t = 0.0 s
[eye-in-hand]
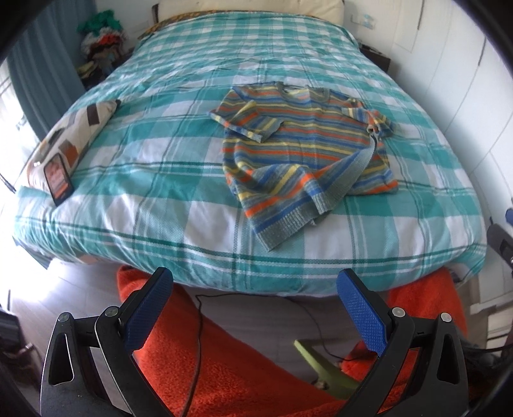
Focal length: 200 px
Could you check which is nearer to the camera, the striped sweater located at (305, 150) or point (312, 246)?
The nearer one is point (312, 246).
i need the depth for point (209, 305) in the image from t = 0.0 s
The depth is 25.9 inches.
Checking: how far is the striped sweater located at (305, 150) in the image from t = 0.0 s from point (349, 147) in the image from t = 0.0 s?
My estimate is 4.2 inches.
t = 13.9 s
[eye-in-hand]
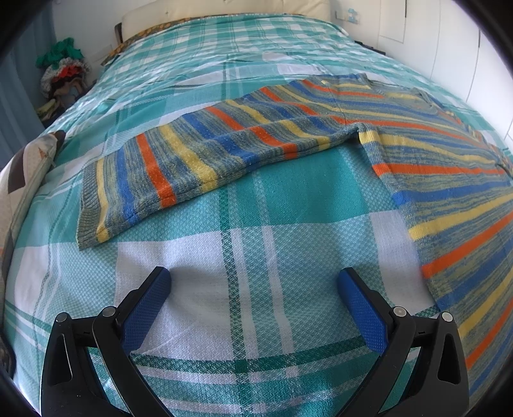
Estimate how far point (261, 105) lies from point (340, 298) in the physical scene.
I get 7.7 inches.
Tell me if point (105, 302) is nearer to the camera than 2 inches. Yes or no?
no
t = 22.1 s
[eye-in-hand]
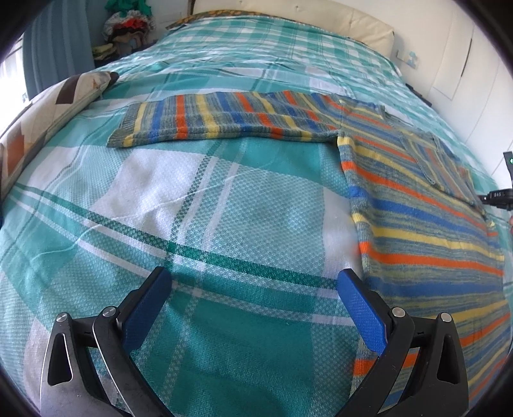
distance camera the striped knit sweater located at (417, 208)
It's 5.8 inches away.
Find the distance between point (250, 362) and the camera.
Depth: 3.0 inches.
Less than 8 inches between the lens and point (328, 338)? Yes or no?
yes
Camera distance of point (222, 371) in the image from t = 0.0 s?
I'd say 7.7 inches.
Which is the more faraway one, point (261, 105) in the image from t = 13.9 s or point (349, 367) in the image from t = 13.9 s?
That's point (261, 105) in the image from t = 13.9 s.
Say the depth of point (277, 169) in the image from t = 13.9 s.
About 5.2 inches from the camera.
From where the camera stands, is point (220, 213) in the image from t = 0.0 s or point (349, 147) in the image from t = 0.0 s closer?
Point (220, 213) in the image from t = 0.0 s.
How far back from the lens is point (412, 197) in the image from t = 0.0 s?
Roughly 12.5 inches from the viewpoint.
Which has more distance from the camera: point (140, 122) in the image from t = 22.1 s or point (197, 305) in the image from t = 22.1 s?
I'd go with point (140, 122) in the image from t = 22.1 s.
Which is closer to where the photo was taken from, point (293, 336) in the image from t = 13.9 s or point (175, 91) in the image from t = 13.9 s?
That's point (293, 336) in the image from t = 13.9 s.
